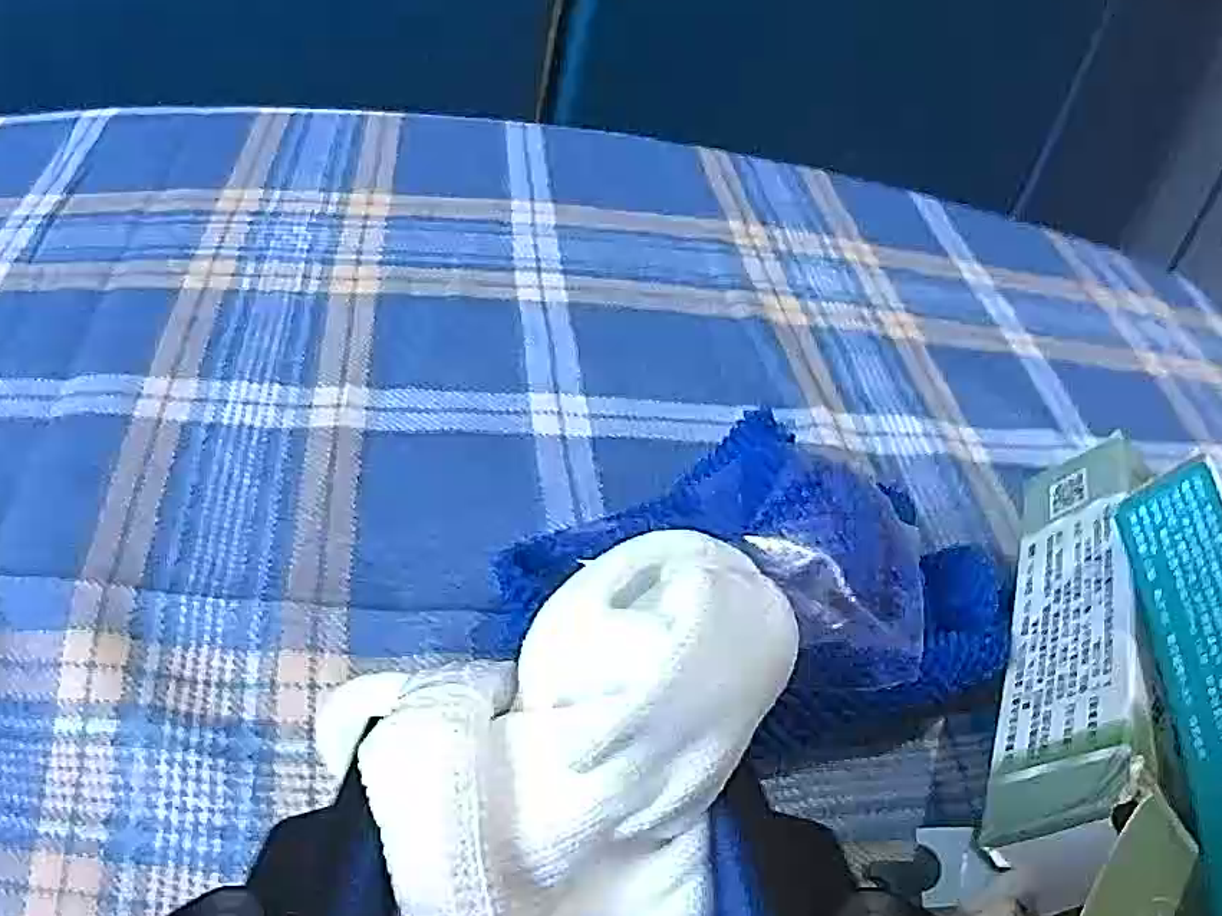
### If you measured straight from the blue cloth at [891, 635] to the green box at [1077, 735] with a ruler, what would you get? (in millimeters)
33 millimeters

